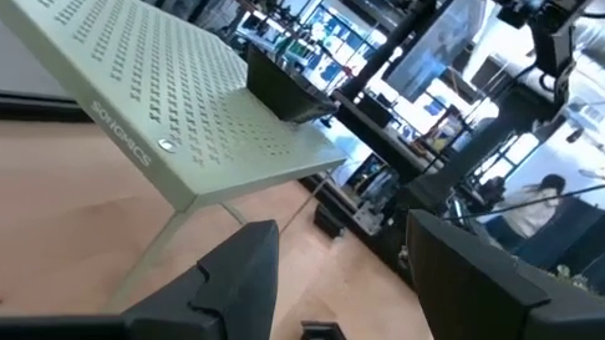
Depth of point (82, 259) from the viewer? Around 301 millimetres
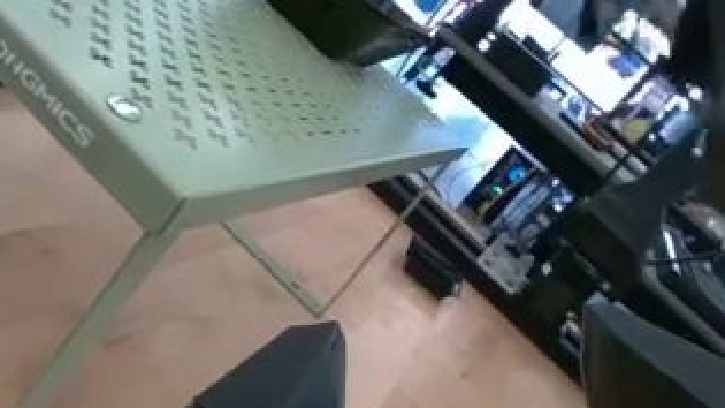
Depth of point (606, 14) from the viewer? Around 423 millimetres
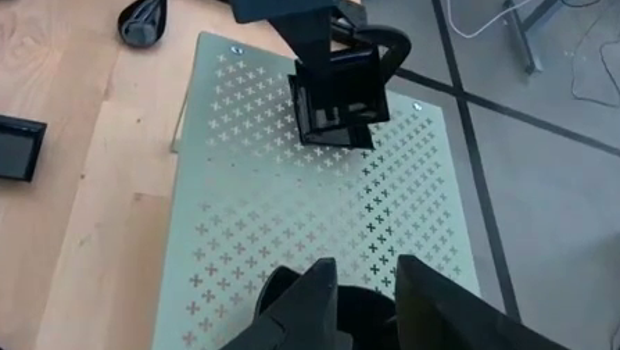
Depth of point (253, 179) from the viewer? Around 303 millimetres
